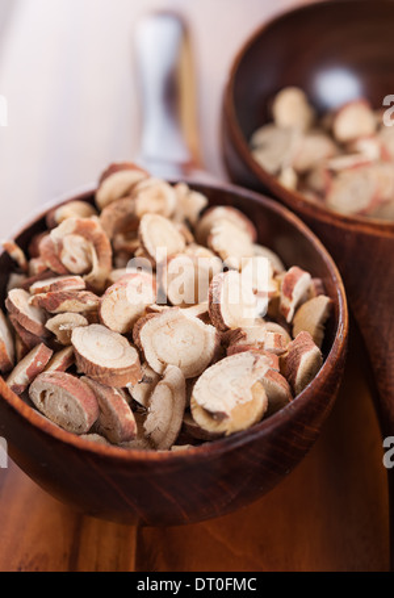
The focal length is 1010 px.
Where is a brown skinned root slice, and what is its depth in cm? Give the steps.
Position in the image: (230, 394)
Endpoints: (204, 429), (262, 356)
Size in the image = √((262 - 204)² + (429 - 356)²) = 93 px
True size ≈ 2.0 cm
Distance from the camera = focal length × true size / size in the image = 1010 × 2.0 / 93 = 21.7 cm
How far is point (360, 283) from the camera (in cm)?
26.5
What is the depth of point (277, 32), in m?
0.324
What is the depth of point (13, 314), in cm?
23.3
